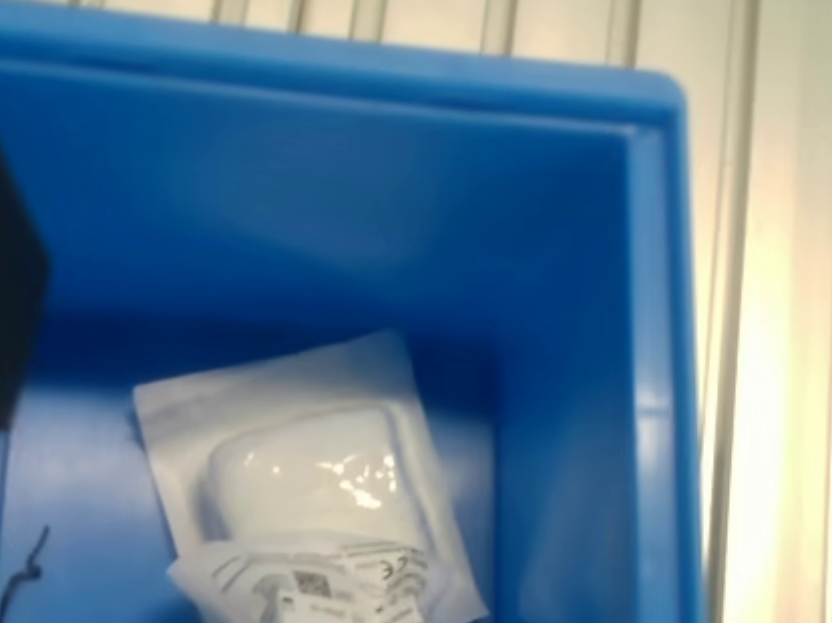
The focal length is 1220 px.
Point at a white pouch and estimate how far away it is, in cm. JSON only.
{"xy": [304, 445], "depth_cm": 30.4}
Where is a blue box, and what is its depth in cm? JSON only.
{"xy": [246, 195], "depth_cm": 26.1}
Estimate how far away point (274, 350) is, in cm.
33.4
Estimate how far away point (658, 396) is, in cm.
22.8
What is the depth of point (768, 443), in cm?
36.5
